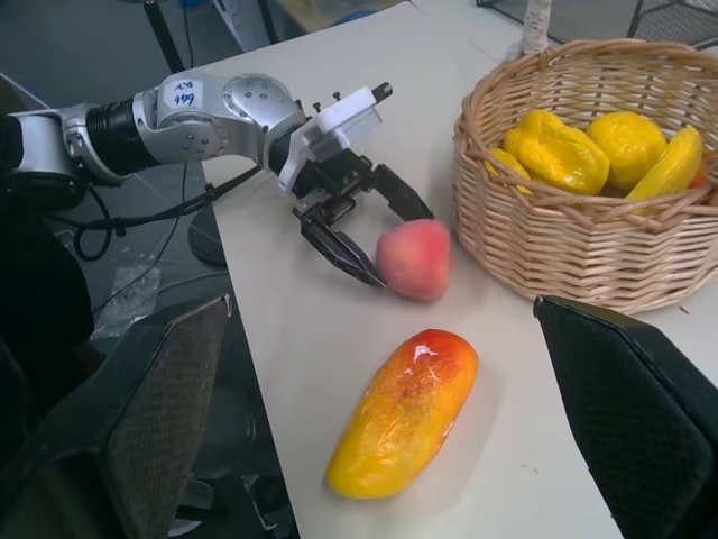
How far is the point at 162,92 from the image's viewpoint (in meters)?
0.333

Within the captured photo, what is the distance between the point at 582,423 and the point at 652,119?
38.0cm

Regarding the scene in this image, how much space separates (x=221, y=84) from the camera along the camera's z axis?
340 millimetres

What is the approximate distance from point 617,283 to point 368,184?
0.189 meters

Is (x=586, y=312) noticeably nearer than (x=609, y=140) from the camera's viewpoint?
Yes

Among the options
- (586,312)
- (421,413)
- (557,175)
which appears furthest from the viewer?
(557,175)

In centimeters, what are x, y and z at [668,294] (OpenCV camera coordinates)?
(20.5, 1.7, 28.5)

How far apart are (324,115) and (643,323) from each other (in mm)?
261

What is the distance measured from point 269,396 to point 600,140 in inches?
13.04

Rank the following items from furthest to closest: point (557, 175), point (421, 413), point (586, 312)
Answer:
1. point (557, 175)
2. point (421, 413)
3. point (586, 312)

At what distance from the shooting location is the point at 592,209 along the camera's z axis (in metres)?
0.245

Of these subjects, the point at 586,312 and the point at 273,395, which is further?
the point at 273,395

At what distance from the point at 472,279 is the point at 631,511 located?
285mm

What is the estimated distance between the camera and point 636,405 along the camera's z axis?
67 mm

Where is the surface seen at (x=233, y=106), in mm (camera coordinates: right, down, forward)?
(-89, -122, 332)

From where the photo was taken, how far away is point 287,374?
317 mm

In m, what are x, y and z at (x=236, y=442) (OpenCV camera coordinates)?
(-0.130, 0.195, 0.494)

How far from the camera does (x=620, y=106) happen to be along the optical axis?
14.72 inches

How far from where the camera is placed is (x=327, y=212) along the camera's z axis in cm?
35.5

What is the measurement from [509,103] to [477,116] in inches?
2.26

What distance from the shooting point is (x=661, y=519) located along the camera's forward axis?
62 mm

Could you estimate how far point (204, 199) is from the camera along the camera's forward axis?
1.480 ft
